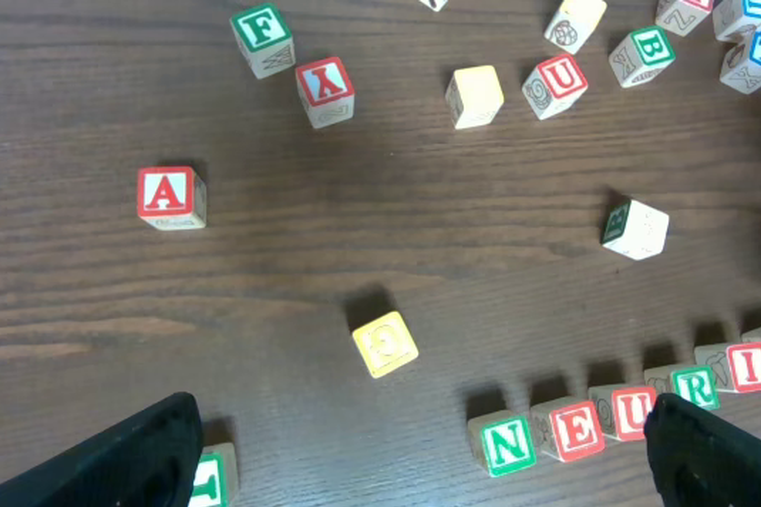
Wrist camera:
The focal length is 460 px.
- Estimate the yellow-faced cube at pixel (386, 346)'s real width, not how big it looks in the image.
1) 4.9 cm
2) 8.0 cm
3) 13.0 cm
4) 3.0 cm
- 4
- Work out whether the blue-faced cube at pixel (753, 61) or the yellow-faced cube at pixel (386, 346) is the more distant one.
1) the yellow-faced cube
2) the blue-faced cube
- 2
